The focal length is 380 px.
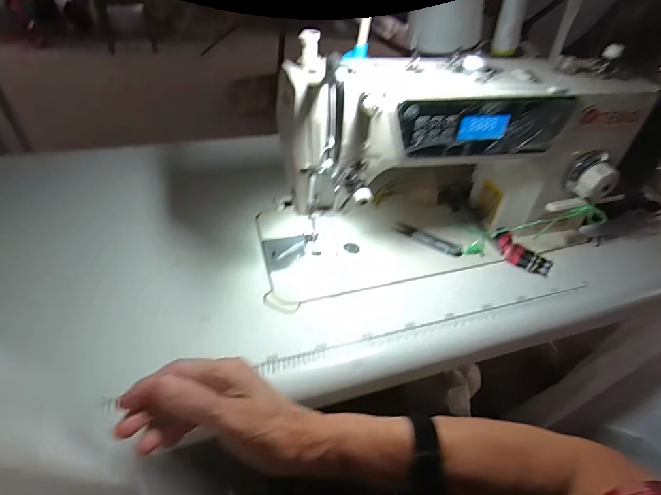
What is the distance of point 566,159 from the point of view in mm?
444

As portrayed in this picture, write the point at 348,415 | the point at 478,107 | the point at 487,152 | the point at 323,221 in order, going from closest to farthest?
1. the point at 348,415
2. the point at 478,107
3. the point at 487,152
4. the point at 323,221

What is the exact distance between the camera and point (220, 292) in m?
0.44

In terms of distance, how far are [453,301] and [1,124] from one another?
1804mm

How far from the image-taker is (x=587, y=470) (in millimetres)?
260

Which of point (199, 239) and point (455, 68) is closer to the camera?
point (455, 68)

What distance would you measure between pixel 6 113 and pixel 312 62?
5.605ft

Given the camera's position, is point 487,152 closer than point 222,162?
Yes

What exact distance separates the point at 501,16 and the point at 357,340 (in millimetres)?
671

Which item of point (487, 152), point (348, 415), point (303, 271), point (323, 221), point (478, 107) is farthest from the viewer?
point (323, 221)

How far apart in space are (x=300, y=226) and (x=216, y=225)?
0.11 m

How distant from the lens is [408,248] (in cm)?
50.2

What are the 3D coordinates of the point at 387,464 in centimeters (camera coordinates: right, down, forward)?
(4.0, 15.4, 27.1)

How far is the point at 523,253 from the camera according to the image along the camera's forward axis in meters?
0.49

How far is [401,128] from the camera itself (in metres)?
0.37

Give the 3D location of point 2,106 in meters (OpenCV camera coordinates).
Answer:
(-1.195, -0.517, 1.509)

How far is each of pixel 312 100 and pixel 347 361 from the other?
0.25m

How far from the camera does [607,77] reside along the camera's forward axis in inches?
15.65

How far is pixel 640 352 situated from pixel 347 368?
43.1cm

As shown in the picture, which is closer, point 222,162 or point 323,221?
point 323,221

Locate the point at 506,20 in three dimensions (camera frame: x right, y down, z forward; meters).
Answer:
(0.326, -0.423, 0.690)

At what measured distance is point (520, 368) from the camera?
3.266 ft

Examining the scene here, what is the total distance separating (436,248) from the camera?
1.630 feet
